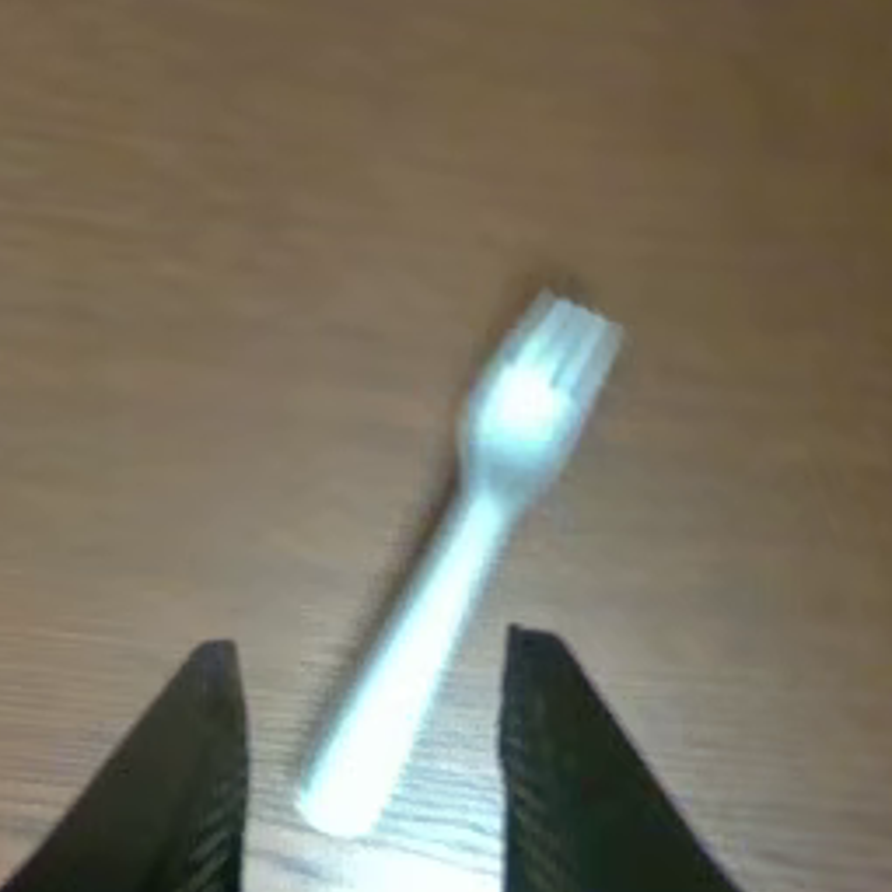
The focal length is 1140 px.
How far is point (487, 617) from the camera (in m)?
0.317
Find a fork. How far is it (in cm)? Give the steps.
Location: (540, 386)
Edge pixels: (319, 826), (577, 310)
Span in pixels = √((577 − 319)² + (826 − 310)²) = 577 px
Real span ≈ 16.0 cm
Distance from the camera = focal length × real span ÷ span in pixels = 1140 × 16.0 ÷ 577 = 31.6 cm
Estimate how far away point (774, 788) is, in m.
0.332
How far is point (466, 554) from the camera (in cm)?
31.2
